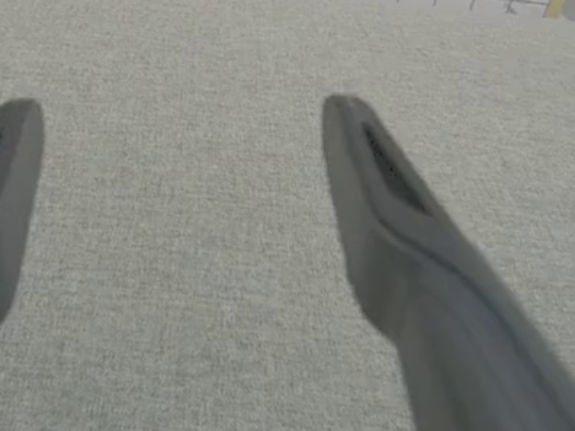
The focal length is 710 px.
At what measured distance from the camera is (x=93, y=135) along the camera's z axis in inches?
11.56

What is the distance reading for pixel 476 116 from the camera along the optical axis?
349 mm

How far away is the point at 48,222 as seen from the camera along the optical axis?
0.255 meters

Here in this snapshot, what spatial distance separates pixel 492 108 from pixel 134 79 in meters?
0.171

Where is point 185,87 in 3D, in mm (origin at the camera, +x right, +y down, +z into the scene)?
(-48, -60, 330)

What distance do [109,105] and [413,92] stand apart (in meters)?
0.147

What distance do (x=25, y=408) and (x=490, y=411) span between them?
0.527ft

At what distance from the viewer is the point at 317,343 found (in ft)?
0.795

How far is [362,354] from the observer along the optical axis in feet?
0.796

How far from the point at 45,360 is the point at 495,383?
165mm

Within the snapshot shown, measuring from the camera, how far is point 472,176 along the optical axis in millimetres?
315

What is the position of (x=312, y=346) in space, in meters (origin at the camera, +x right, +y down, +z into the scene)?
(0.007, 0.040, 0.241)

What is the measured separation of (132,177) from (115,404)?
0.311 feet

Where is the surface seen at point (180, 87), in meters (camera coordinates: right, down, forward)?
(-0.050, -0.060, 0.330)

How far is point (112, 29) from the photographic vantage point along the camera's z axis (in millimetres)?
359

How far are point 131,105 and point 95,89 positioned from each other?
2.1 cm

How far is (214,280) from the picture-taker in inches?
9.90

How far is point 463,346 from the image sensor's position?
0.091 meters
